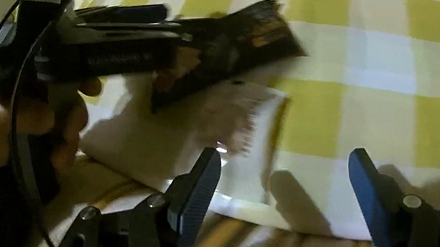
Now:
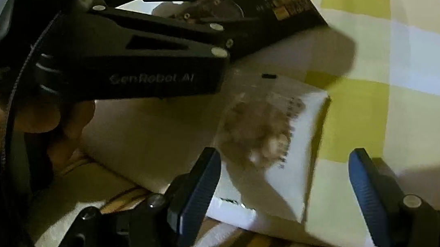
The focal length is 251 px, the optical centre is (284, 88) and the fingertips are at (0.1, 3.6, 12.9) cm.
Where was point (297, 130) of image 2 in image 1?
[259, 126]
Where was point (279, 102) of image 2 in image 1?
[245, 103]
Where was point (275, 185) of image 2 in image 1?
[241, 173]
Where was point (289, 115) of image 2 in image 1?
[252, 113]
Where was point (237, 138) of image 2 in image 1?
[211, 135]
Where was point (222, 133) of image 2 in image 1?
[199, 132]
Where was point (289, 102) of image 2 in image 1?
[252, 103]
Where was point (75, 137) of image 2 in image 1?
[72, 140]
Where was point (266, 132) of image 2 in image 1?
[233, 128]
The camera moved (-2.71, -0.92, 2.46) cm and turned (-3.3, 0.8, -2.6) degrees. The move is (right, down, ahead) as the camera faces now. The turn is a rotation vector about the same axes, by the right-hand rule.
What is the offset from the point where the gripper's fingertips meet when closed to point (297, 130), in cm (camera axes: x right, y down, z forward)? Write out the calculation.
In image 1: (259, 126)
Lens distortion: small
Corrected for the turn = (259, 126) rotated by (3.3, -0.8, 2.6) degrees = (254, 110)
Parallax in x = 254 - 297 = -43 px
Pixels from centre = 254 - 284 = -30 px
Depth = (focal length * move right - pixels from centre * move ahead) / parallax = (251 * (-2.71) - (-30) * 2.46) / (-43) = (-680.21 - (-73.8)) / (-43) = -606.41 / (-43) = 14.1 cm
Right of the camera = (x - centre x) * depth / focal length = (297 - 284) * 14.1 / 251 = 0.7 cm
Down from the camera = (y - centre y) * depth / focal length = (130 - 88) * 14.1 / 251 = 2.4 cm
Offset = (right, down, depth) - fingertips = (0.7, 2.4, 14.1) - (0.1, 3.6, 12.9) = (0.6, -1.2, 1.2) cm
Would closing now pinch that exact spot? maybe
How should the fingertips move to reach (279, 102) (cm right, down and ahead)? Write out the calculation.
In image 1: (245, 103)
Lens distortion: small
Corrected for the turn = (245, 103) rotated by (3.3, -0.8, 2.6) degrees = (241, 87)
Parallax in x = 241 - 279 = -38 px
Pixels from centre = 241 - 284 = -43 px
Depth = (focal length * move right - pixels from centre * move ahead) / parallax = (251 * (-2.71) - (-43) * 2.46) / (-38) = (-680.21 - (-105.78)) / (-38) = -574.43 / (-38) = 15.1 cm
Right of the camera = (x - centre x) * depth / focal length = (279 - 284) * 15.1 / 251 = -0.3 cm
Down from the camera = (y - centre y) * depth / focal length = (102 - 88) * 15.1 / 251 = 0.8 cm
Offset = (right, down, depth) - fingertips = (-0.3, 0.8, 15.1) - (0.1, 3.6, 12.9) = (-0.4, -2.8, 2.2) cm
Would closing now pinch that exact spot? no
